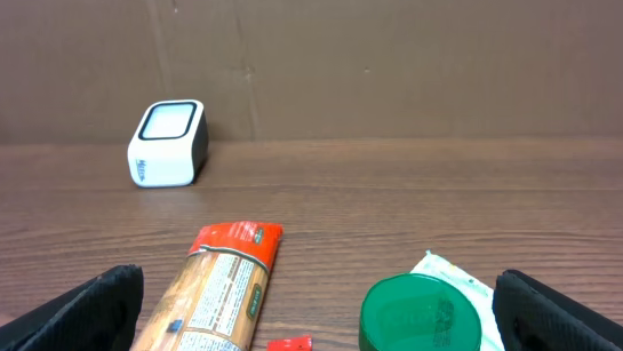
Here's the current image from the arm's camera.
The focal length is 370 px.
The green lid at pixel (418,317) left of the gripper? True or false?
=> False
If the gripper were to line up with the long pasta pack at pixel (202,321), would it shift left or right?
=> left
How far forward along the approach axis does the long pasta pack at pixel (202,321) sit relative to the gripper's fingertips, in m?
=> 0.118
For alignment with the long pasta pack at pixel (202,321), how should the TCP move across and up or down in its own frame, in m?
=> left by 0.083 and down by 0.151
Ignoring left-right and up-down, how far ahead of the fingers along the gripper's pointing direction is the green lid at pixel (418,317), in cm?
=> 7.1
